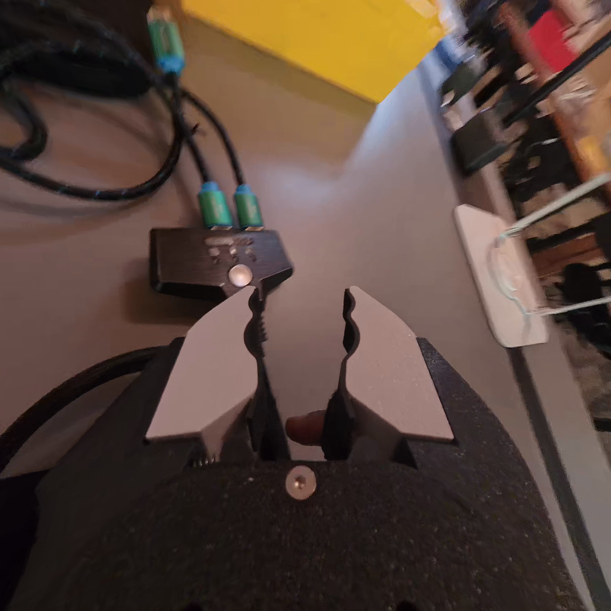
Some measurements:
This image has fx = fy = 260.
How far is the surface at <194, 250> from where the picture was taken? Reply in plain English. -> It's 15.7 cm away.
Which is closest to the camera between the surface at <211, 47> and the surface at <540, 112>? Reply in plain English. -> The surface at <211, 47>, it seems.
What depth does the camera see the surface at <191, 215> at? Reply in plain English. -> Looks like 19.2 cm.
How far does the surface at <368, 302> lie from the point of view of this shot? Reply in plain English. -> Depth: 11.3 cm.
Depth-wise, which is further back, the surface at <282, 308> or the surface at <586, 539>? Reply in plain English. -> The surface at <586, 539>, it's more distant.
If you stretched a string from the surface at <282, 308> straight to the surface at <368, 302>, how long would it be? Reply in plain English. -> roughly 10.5 cm
